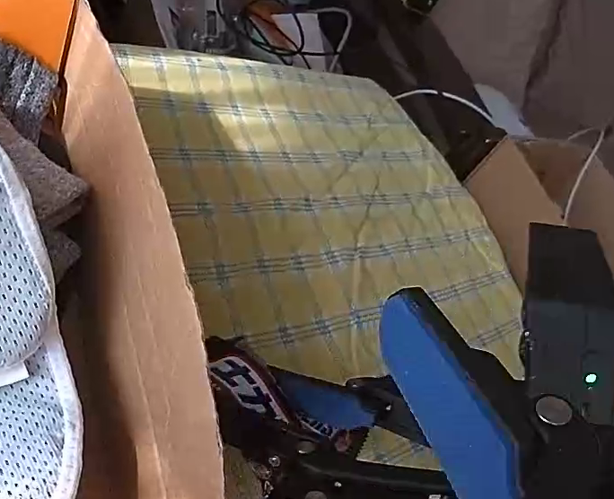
Prompt: Is the spot at column 309, row 163 more distant from the camera than 0.9 metres? Answer in JSON.
Response: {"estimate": false}

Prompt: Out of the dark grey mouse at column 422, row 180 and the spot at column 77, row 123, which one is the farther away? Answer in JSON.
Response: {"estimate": null}

Prompt: Does the photo show an orange cardboard box? Answer in JSON.
Response: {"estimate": true}

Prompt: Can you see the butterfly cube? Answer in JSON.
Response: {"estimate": false}

Prompt: Could you estimate how far the spot at column 427, row 357 is from the camera in meters? Answer in JSON.
Response: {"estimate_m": 0.103}

